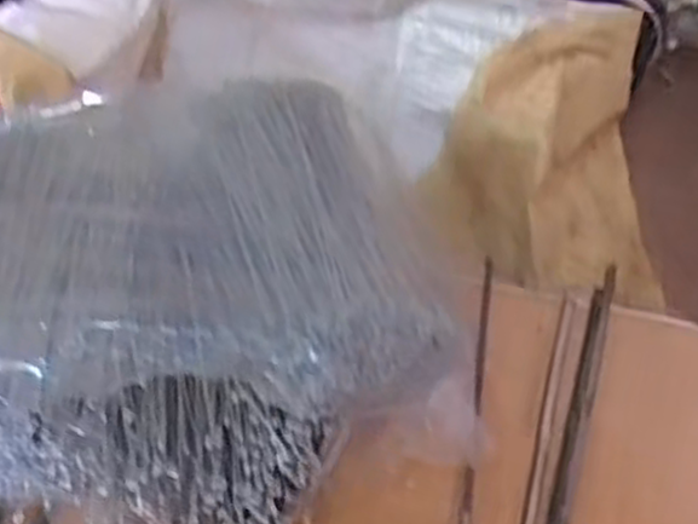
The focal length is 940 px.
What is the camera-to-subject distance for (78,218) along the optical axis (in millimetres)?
367

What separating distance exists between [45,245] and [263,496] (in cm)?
13.3

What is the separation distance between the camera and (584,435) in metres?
0.37

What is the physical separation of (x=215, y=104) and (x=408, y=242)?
11.1 centimetres

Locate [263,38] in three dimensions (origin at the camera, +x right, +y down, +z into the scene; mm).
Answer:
(-50, -125, 552)

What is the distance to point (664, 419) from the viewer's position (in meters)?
0.38

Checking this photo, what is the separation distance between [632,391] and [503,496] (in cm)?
8.5

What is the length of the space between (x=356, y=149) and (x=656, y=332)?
0.499ft

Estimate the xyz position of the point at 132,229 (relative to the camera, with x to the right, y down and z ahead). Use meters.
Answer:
(-0.085, -0.013, 0.364)

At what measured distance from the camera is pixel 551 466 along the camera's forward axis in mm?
352

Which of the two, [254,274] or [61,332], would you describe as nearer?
[61,332]

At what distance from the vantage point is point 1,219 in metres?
0.36

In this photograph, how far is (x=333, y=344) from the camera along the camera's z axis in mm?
320

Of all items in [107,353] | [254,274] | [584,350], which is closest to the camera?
[107,353]

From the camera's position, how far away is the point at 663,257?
4.709 ft

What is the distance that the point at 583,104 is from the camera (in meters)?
0.46

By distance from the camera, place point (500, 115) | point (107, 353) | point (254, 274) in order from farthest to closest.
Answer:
point (500, 115), point (254, 274), point (107, 353)

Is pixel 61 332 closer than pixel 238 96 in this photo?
Yes

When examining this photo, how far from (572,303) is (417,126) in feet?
0.53

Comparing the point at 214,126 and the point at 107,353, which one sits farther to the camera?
the point at 214,126

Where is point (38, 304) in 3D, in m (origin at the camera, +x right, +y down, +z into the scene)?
(-0.110, 0.015, 0.325)

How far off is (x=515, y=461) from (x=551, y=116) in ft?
0.58

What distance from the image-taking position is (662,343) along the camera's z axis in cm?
41.1
